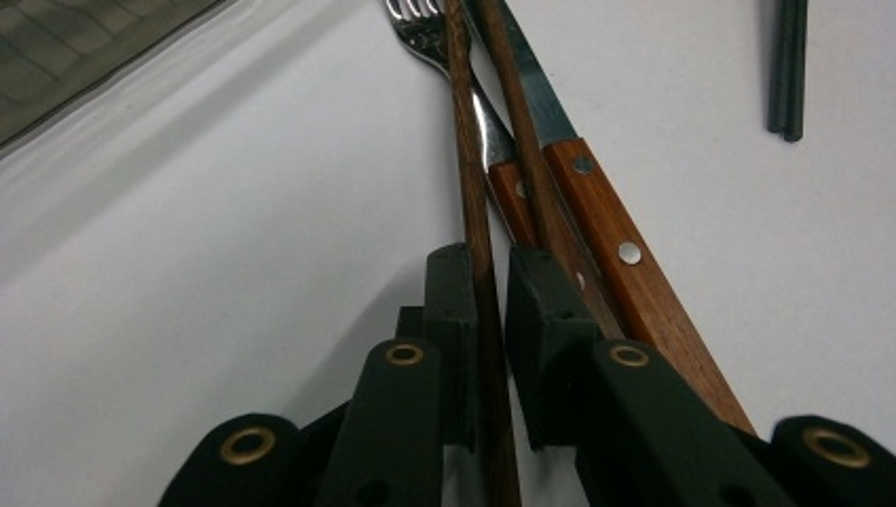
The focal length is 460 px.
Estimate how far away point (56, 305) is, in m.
0.11
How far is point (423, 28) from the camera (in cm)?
14.8
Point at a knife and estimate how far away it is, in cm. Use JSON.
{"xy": [654, 317], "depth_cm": 10.8}
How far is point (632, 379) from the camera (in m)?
0.06
